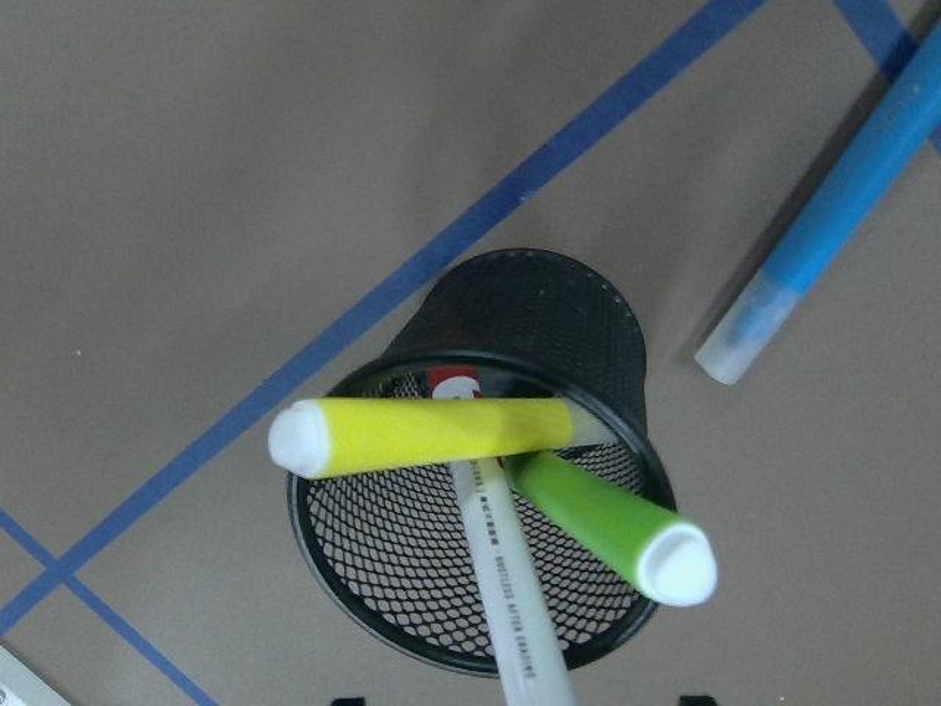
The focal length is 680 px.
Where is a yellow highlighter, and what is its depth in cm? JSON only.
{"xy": [328, 437], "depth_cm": 13.3}
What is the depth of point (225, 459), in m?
0.28
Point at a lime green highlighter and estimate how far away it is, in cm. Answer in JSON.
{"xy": [655, 547], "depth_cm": 12.2}
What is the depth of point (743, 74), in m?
0.19
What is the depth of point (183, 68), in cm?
22.4
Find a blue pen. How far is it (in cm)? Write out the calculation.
Position in the image: (906, 116)
Edge pixels: (815, 192), (858, 223)
Size in the image = sqrt((858 - 815)**2 + (223 - 192)**2) = 53 px
Actual size ~ 1.5 cm
Distance from the camera = focal length * actual size / size in the image = 680 * 1.5 / 53 = 19.2 cm
